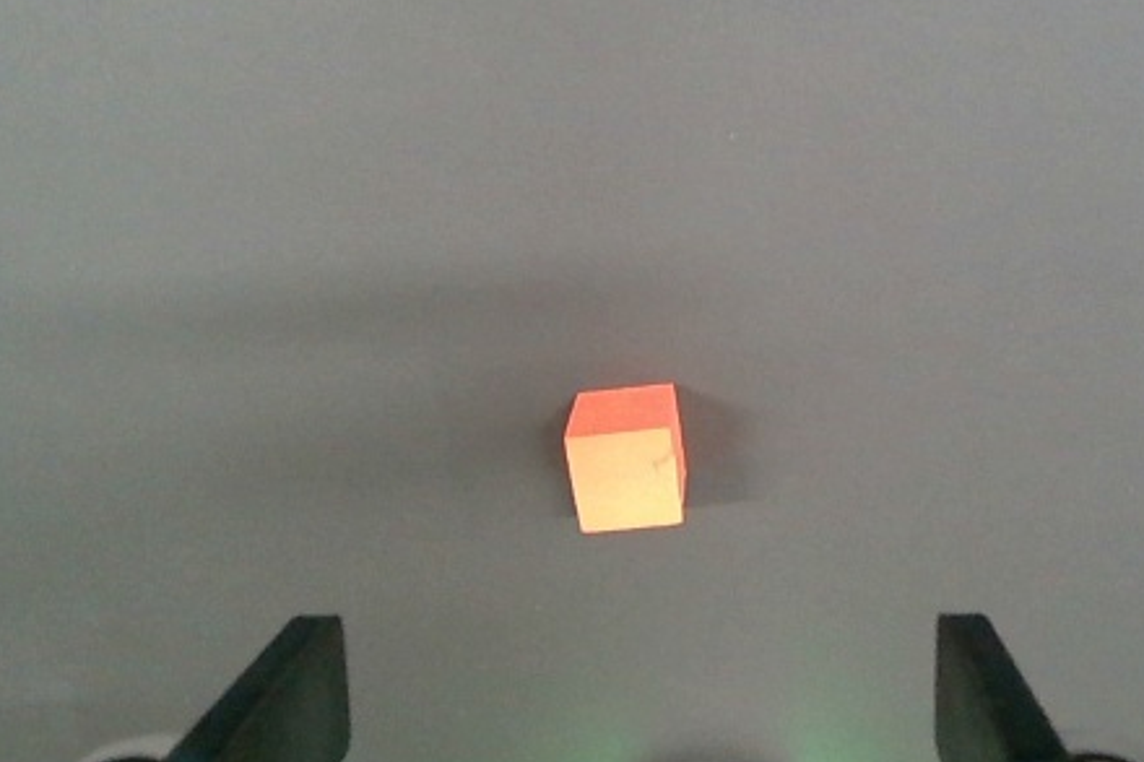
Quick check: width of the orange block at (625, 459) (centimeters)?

6.6 cm

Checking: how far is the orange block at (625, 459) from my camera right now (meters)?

0.563 m

